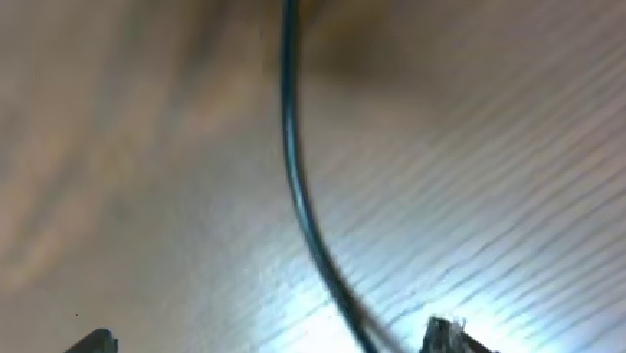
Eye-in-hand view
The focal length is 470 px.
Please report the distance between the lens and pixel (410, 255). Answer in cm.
about 15.8 cm
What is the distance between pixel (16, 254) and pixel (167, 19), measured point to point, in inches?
about 4.4 in
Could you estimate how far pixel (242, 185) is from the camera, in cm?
about 15.7 cm
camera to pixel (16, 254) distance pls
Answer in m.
about 0.172 m
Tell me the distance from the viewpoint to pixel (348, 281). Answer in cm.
about 16.2 cm
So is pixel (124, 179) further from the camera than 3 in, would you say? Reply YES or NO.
YES
